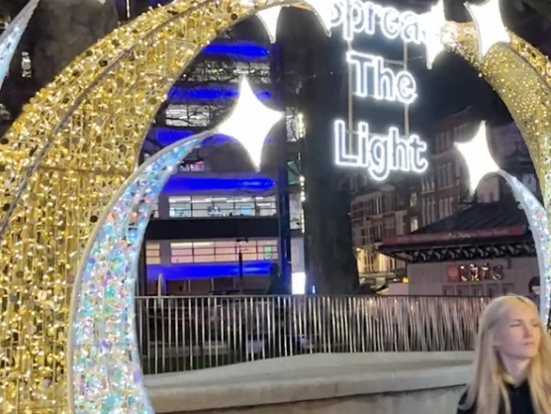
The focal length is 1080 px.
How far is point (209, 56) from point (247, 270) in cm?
3267

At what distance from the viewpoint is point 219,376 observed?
1182 centimetres

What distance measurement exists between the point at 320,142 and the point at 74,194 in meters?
14.1

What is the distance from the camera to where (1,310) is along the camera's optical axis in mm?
6858

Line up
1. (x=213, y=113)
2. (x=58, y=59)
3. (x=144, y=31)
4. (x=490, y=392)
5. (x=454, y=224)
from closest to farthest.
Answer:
(x=490, y=392)
(x=144, y=31)
(x=58, y=59)
(x=213, y=113)
(x=454, y=224)

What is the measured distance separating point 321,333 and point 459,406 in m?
12.2

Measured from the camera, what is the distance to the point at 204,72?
26.0 meters

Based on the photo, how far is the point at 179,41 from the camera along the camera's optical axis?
24.9ft

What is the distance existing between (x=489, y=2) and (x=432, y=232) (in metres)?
27.1

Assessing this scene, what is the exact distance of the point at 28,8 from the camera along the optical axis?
657 cm

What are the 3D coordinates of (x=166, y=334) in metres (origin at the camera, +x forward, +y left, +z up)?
(14.13, 1.41, -1.65)

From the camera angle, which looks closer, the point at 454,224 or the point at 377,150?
the point at 377,150

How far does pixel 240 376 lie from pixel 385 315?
189 inches

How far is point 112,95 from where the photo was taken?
738 centimetres

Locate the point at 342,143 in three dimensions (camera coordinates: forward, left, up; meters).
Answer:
(8.95, -0.56, 0.53)

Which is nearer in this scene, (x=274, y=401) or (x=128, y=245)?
(x=128, y=245)

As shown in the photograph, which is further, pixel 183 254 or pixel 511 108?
pixel 183 254

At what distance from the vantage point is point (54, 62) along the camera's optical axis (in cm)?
1238

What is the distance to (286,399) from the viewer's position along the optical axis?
34.9 feet

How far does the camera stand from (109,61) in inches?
284

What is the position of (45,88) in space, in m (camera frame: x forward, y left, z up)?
(7.19, 1.51, 0.78)

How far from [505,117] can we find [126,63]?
135 feet

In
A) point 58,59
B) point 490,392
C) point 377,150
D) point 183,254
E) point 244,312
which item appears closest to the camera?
point 490,392
